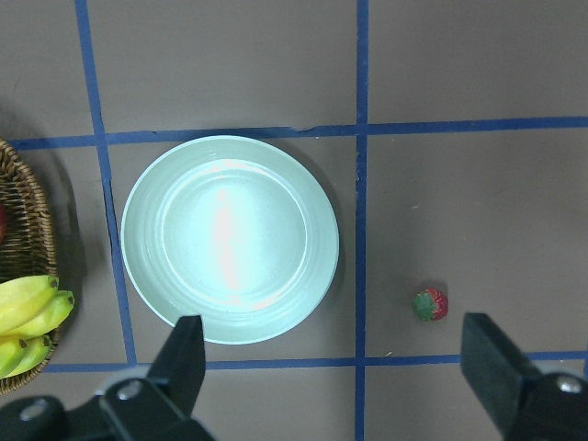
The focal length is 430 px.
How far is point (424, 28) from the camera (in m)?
0.37
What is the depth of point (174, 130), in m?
0.39
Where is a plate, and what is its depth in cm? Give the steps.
Position in the image: (230, 234)
Edges: (129, 194), (330, 283)
Apparent span = sqrt((330 - 129)^2 + (283 - 194)^2) = 220 px
True span: about 19.9 cm
Distance = focal length * true span / apparent span = 430 * 19.9 / 220 = 38.9 cm
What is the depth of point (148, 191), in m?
0.39
